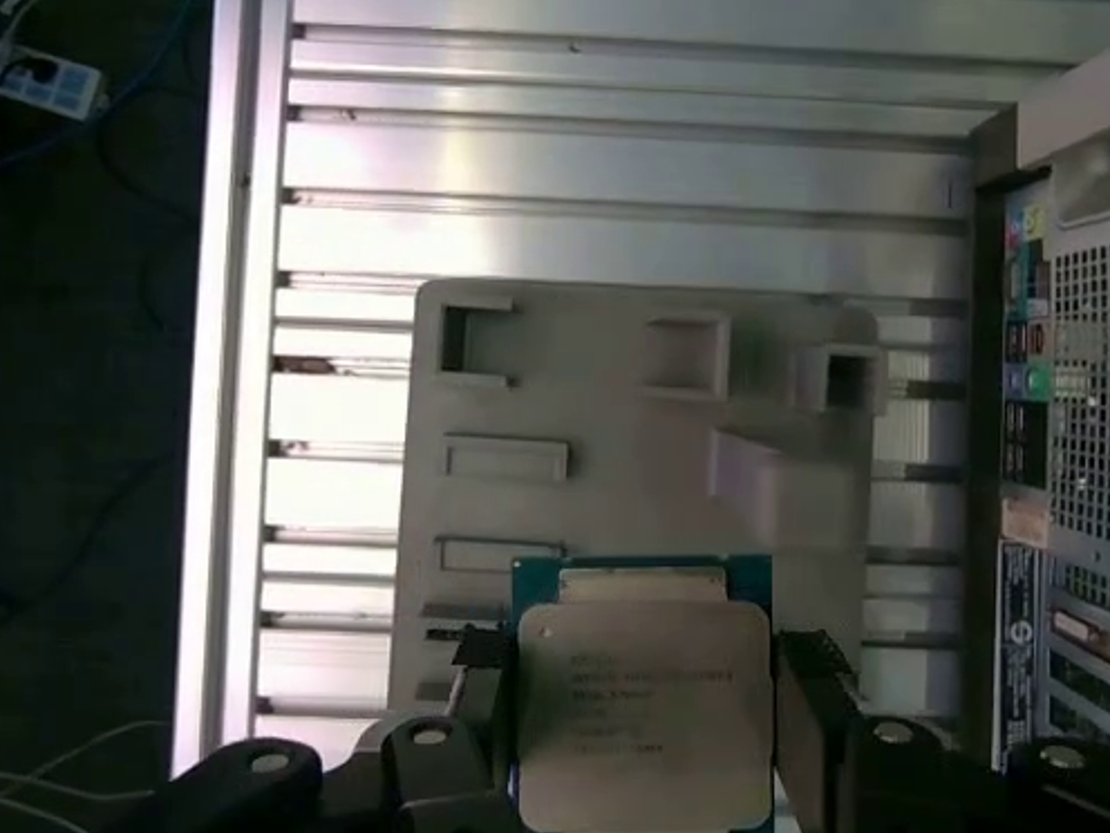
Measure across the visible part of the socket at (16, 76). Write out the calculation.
Physical size: about 7.4 cm
Endpoints: (9, 99), (26, 48)
Size in pixels = sqrt((26 - 9)^2 + (99 - 48)^2) = 54 px
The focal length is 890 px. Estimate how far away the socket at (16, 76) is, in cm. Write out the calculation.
Distance from the camera = focal length * physical size / size in pixels = 890 * 7.4 / 54 = 122.0 cm
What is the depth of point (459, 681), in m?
0.128
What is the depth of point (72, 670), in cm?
120.8
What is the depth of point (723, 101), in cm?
42.7
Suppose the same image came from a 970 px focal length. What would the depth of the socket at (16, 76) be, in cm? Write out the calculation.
Distance from the camera = focal length * physical size / size in pixels = 970 * 7.4 / 54 = 132.9 cm
